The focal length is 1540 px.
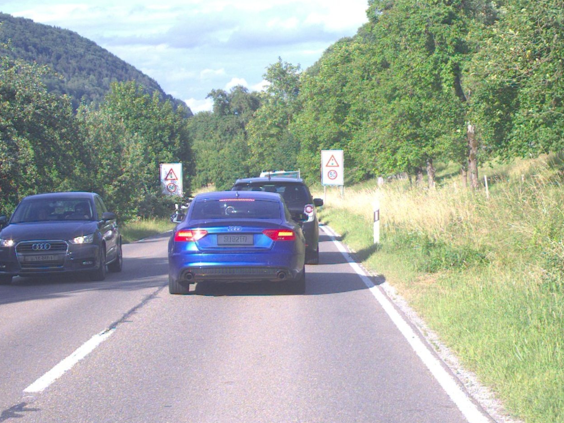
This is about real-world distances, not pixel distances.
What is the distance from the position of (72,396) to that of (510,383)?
10.3ft

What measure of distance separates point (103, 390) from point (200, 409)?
1215 millimetres

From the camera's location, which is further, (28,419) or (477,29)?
(477,29)

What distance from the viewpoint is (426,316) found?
1761 cm

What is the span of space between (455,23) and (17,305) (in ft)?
101

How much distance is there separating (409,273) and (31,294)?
6.01m

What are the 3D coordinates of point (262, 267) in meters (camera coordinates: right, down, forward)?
(-0.25, 0.71, 19.64)

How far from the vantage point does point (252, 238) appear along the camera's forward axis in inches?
780

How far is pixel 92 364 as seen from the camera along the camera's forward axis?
41.8 feet

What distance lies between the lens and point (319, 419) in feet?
32.4

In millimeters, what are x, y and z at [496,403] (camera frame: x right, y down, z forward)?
(1496, 1333, 10745)

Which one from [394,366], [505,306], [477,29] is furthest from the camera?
[477,29]

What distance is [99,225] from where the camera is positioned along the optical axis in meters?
24.7

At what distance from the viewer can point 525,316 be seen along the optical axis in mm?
14432

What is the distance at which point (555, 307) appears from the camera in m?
14.4

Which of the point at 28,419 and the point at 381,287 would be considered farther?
the point at 381,287

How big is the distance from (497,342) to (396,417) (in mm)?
3438

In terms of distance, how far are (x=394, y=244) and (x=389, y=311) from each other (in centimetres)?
1230

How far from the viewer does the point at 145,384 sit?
11.6 meters

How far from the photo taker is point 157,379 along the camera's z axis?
1195cm

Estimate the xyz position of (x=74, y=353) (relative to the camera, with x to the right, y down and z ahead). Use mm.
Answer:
(-1843, 1251, 13748)

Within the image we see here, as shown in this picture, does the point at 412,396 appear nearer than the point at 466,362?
Yes

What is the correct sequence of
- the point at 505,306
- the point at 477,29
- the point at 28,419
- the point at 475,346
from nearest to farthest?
the point at 28,419 < the point at 475,346 < the point at 505,306 < the point at 477,29
